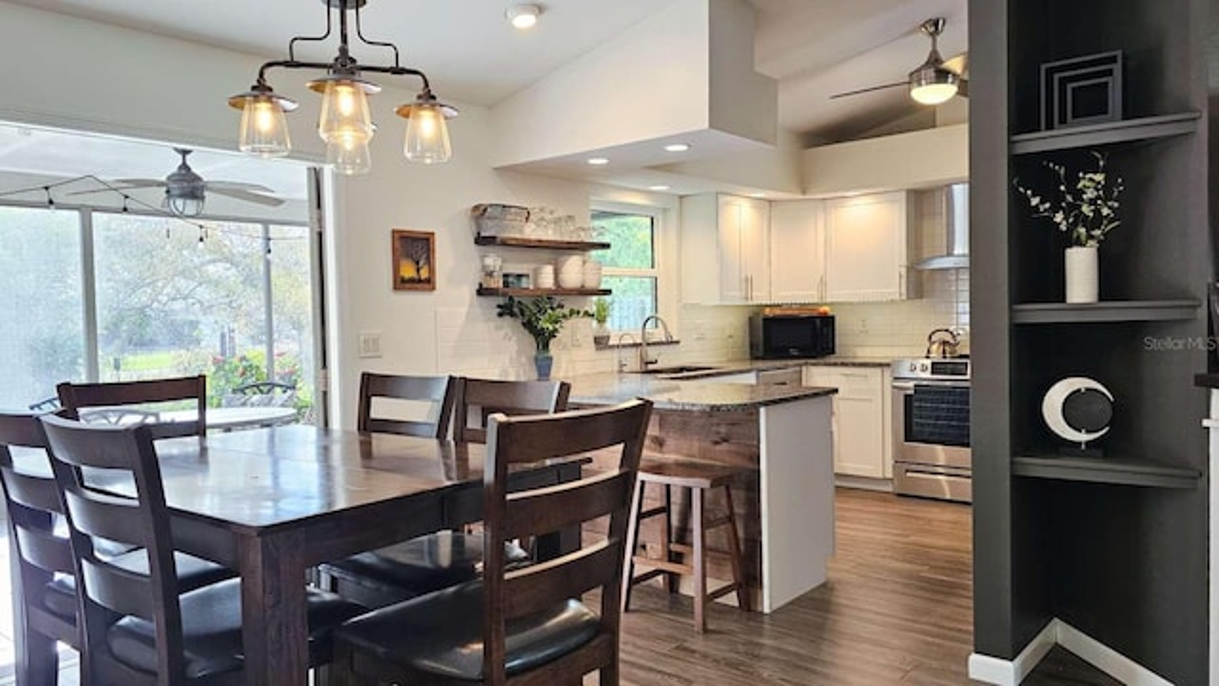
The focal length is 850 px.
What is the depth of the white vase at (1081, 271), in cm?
267.0
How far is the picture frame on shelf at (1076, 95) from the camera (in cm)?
265.4
